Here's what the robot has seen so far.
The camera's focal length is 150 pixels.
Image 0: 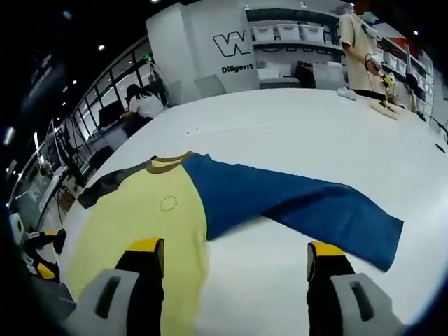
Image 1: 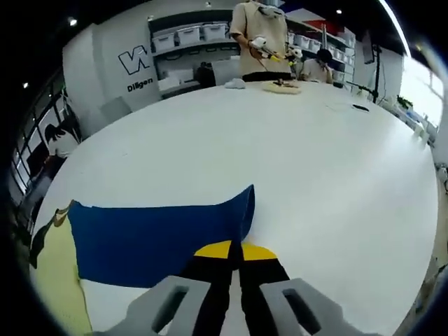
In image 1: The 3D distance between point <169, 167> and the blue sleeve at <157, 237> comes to 13.4 centimetres.
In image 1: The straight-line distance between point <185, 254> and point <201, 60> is 264.2 centimetres.
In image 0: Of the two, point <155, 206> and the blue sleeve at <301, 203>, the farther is point <155, 206>.
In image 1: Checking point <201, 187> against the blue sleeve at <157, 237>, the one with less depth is the blue sleeve at <157, 237>.
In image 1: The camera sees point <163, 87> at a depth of 147.2 centimetres.
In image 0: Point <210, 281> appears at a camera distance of 13.2 centimetres.
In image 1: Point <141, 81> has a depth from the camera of 167.3 centimetres.
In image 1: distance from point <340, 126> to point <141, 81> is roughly 261.0 centimetres
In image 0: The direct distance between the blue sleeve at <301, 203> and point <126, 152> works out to 63.4 centimetres.
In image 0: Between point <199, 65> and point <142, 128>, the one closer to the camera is point <142, 128>.
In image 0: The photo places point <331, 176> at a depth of 20.7 centimetres.
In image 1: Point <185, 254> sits 12.4 centimetres from the camera.
